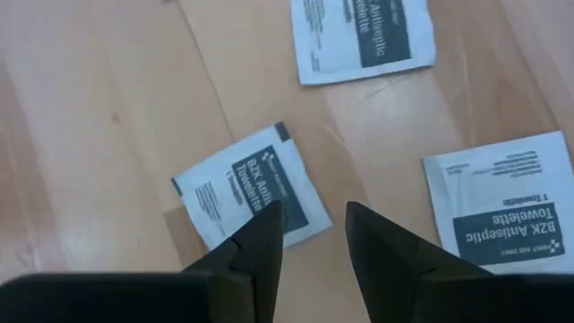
<question>quick check: the towelette packet at <254, 192> left or right of the tool tip
Reply in plain English.</question>
<answer>Relative to the gripper, the towelette packet at <254, 192> is on the left.</answer>
